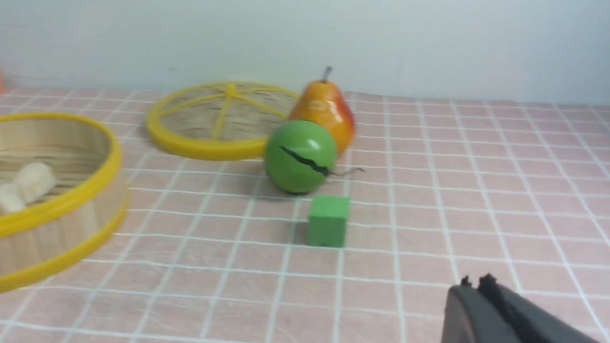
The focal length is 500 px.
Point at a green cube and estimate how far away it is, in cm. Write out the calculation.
Location: (328, 216)
Edge pixels: (326, 246), (330, 196)
Span in pixels = √((330 - 326)² + (246 - 196)²) = 50 px
True span ≈ 4.5 cm
Distance from the camera = focal length × true span / span in pixels = 500 × 4.5 / 50 = 45.0 cm
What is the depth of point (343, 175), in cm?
55.4
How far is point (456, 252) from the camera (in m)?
0.44
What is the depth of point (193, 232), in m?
0.47
